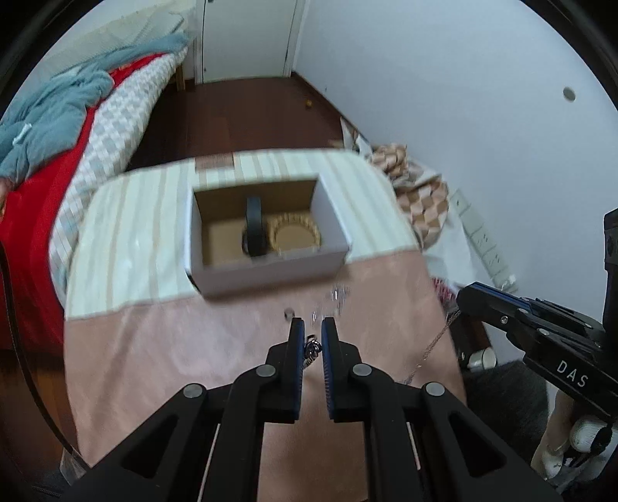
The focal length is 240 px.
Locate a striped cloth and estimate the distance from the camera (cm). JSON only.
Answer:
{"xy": [127, 239], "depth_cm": 28.5}

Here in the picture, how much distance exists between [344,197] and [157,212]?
1.050 feet

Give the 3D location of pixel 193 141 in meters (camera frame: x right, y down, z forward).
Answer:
(-0.670, -0.692, 1.107)

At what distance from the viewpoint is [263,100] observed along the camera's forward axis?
1.476 metres

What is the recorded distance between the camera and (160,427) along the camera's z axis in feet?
0.157

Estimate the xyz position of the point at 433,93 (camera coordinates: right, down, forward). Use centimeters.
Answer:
(51.0, -70.3, 70.0)

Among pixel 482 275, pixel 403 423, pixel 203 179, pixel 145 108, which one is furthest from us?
pixel 482 275

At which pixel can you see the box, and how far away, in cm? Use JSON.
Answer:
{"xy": [267, 276], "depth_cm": 27.4}

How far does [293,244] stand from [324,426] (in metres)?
0.245

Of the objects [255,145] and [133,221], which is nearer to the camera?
[133,221]

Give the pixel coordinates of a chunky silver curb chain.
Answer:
(312, 349)

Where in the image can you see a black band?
(255, 228)

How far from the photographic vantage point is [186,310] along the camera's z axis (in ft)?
0.859

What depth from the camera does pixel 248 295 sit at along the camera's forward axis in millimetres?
288

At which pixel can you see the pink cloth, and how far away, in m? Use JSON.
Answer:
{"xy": [174, 366], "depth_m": 0.225}

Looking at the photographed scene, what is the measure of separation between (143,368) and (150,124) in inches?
66.96

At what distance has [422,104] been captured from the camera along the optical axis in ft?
2.563

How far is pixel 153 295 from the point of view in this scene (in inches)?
10.20

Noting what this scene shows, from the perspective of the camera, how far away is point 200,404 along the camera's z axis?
61 millimetres

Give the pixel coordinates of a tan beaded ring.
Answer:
[295, 236]

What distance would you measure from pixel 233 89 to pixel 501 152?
6.505ft

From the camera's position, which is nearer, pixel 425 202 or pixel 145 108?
pixel 145 108

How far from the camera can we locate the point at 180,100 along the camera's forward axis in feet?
4.471
